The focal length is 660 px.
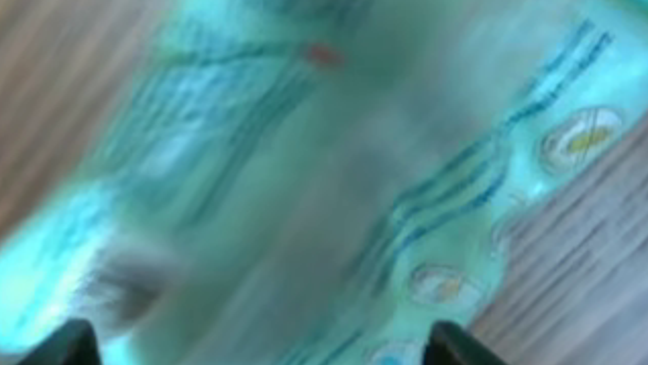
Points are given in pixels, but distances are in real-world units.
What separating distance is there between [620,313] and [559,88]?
0.06m

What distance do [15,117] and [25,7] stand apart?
0.02 m

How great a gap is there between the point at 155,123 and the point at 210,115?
0.01 meters

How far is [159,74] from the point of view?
12.1 cm

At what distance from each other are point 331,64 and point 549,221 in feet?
0.18

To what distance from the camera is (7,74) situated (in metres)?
0.13

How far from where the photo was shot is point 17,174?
0.450 feet

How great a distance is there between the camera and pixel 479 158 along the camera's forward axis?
117 mm

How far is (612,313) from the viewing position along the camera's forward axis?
5.67 inches

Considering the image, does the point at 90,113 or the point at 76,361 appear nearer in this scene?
the point at 76,361

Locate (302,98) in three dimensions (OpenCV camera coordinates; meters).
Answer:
(-0.004, -0.015, 0.118)

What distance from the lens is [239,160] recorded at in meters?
0.12

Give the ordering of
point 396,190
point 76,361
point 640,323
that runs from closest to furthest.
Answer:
1. point 76,361
2. point 396,190
3. point 640,323

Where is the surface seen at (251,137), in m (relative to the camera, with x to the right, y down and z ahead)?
(-0.013, -0.008, 0.121)

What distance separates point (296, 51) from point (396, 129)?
0.02 meters

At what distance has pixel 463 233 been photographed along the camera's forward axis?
0.12 m

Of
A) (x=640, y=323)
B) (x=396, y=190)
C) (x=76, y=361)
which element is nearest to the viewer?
(x=76, y=361)

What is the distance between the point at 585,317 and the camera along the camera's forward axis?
0.14 meters

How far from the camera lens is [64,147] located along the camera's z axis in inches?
5.30

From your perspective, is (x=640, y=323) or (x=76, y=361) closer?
(x=76, y=361)

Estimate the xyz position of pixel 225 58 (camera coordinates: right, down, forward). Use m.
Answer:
(-0.018, -0.023, 0.118)
